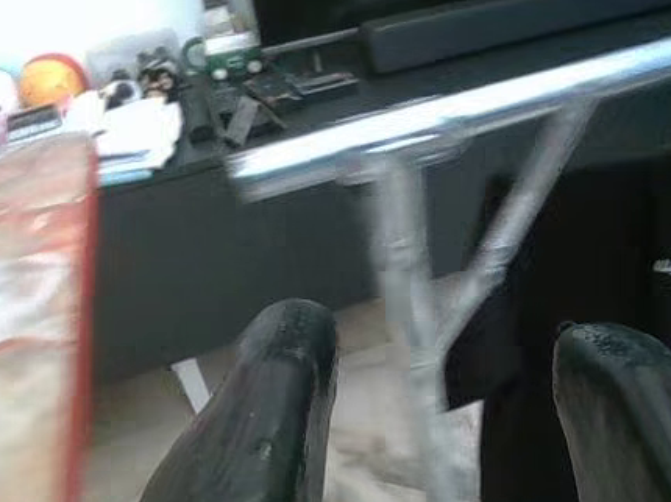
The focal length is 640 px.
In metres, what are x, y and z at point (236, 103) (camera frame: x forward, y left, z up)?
(1.044, 0.156, 0.235)

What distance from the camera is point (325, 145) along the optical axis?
0.25 meters

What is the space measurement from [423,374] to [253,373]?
0.31m

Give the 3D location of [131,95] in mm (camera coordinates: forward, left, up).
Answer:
(1113, 340, 261)

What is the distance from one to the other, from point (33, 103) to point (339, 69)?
51.8 cm

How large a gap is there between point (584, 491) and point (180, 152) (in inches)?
37.21

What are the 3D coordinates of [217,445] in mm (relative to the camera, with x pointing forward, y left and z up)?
(64, 12, -20)

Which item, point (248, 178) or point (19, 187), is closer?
point (248, 178)

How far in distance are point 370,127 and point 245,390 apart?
0.20m

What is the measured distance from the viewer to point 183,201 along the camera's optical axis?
957 mm

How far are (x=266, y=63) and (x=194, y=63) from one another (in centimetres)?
14.2

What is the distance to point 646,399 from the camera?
68mm

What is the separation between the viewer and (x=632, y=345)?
0.08m

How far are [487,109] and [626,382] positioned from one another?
0.21m

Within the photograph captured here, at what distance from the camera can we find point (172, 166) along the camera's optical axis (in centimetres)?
94.2

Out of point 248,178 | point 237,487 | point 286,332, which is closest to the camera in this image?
point 237,487

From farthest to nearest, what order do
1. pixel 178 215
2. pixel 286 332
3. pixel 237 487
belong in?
pixel 178 215 → pixel 286 332 → pixel 237 487

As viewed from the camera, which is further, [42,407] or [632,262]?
[632,262]

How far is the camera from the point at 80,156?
0.55 metres

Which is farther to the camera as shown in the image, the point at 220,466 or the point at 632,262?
the point at 632,262

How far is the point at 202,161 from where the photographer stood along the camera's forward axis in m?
0.94

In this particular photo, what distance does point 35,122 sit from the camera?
97.5 cm

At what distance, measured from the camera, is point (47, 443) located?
26.4 centimetres
